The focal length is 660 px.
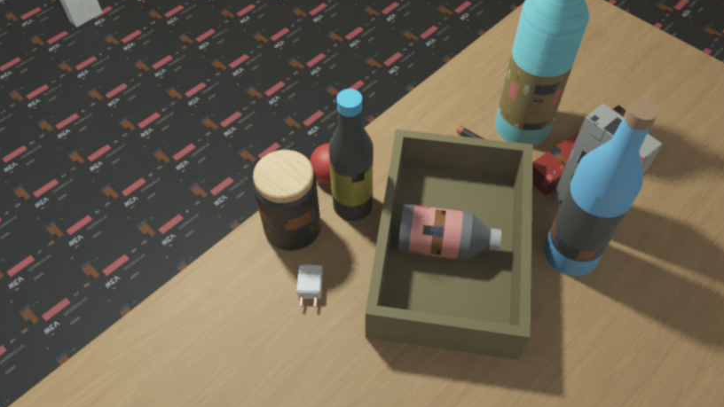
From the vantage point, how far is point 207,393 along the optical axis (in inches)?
32.78

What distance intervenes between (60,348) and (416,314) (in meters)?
1.110

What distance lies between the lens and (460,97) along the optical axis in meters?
1.114

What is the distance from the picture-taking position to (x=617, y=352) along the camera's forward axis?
0.860 metres

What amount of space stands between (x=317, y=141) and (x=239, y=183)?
0.851ft

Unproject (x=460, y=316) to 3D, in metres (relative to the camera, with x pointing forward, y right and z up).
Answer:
(0.887, 0.133, -0.151)

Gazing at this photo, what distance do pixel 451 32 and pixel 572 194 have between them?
1.469 m

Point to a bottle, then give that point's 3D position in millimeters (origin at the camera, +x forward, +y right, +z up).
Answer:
[351,160], at (859, -13, 56)

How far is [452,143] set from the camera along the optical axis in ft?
3.162

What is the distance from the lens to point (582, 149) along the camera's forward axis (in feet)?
2.903

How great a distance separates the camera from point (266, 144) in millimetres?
1914

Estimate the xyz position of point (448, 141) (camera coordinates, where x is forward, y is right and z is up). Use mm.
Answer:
(963, 126, 91)

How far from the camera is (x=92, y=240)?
1.733m

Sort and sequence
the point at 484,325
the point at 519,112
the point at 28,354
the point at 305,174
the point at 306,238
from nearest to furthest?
the point at 484,325
the point at 305,174
the point at 306,238
the point at 519,112
the point at 28,354

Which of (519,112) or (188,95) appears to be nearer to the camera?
(519,112)

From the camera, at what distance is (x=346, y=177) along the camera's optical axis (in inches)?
34.93

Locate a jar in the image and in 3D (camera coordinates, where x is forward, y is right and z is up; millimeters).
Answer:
(287,199), at (842, -95, 5)

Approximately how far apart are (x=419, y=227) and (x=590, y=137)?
0.824ft

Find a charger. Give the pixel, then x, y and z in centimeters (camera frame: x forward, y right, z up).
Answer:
(310,283), at (89.3, -7.0, -10.8)
